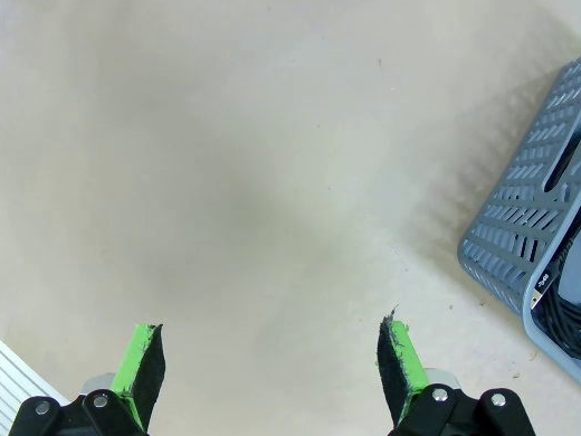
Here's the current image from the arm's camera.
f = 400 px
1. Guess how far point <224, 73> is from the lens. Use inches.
Approx. 10.9 inches.
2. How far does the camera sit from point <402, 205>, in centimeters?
Approx. 28.1 centimeters.
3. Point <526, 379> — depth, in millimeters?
Approx. 290 millimeters.
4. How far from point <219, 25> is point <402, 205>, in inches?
Approx. 7.4 inches.
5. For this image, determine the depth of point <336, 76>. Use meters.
Approx. 0.274 meters.
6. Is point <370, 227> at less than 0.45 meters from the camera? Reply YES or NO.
YES.
